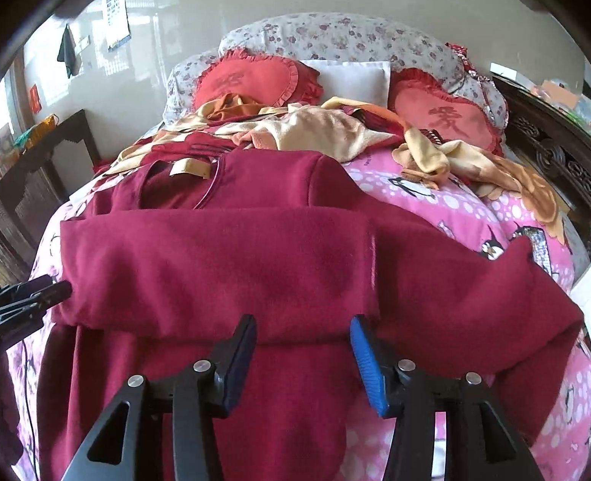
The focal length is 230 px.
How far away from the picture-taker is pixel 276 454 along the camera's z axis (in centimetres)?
9.6

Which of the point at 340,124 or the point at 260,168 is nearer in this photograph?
the point at 260,168

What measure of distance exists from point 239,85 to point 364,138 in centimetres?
43.5

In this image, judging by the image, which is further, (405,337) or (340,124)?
(340,124)

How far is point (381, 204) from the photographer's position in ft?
0.643

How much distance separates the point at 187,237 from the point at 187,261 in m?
0.019

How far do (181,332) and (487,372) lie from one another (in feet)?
0.749

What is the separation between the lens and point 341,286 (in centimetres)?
14.6

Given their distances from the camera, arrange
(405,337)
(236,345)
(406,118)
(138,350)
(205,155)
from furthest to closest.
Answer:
(406,118), (205,155), (138,350), (405,337), (236,345)

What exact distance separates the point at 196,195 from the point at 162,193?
47 mm

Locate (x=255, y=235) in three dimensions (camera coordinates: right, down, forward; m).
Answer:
(-0.029, -0.004, 0.166)

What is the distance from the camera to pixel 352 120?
0.301m

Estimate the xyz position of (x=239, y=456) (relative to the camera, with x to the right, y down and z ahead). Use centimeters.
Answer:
(-3.9, 14.2, 10.3)

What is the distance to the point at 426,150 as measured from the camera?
0.265m

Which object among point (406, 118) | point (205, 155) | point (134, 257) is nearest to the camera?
point (134, 257)

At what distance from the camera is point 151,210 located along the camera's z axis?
0.636 ft

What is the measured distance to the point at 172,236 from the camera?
0.175m

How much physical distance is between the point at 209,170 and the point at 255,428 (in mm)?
250

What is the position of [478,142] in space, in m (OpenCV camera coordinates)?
(0.527, -0.301, 0.482)

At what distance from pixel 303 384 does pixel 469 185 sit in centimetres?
39.2

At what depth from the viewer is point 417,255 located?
15.3 centimetres

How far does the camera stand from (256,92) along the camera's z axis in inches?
19.70

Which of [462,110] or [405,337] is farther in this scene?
[462,110]
